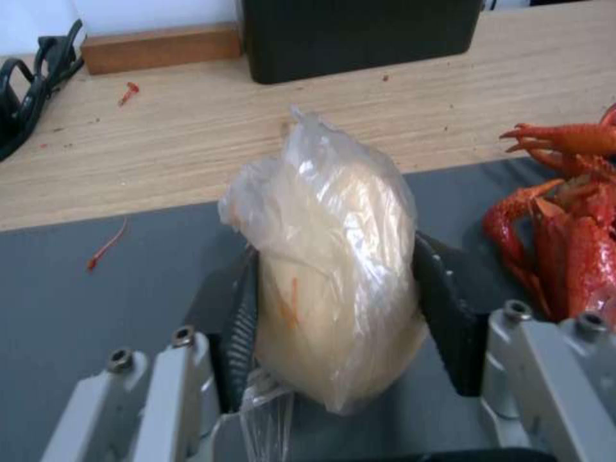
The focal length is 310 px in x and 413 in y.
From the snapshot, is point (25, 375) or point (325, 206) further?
point (25, 375)

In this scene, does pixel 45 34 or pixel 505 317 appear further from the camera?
pixel 45 34

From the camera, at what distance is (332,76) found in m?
0.314

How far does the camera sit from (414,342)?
0.351ft

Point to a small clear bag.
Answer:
[327, 212]

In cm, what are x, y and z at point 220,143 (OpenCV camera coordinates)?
(-6.9, -5.3, 24.5)

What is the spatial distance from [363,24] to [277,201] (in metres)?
0.215

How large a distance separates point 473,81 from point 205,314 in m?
0.316

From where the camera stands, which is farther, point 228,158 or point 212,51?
point 212,51

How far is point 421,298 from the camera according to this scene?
0.106 meters

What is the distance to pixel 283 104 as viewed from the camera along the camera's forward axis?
28.0 cm

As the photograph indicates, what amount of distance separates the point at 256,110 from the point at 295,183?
18.6cm

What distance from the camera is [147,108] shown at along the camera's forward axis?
283mm

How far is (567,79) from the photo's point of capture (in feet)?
0.990

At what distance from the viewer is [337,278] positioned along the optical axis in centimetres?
9.8

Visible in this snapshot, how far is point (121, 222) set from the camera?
195 millimetres

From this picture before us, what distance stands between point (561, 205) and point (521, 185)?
0.168 ft

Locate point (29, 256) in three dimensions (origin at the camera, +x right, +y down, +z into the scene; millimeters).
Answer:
(-163, 10, 181)
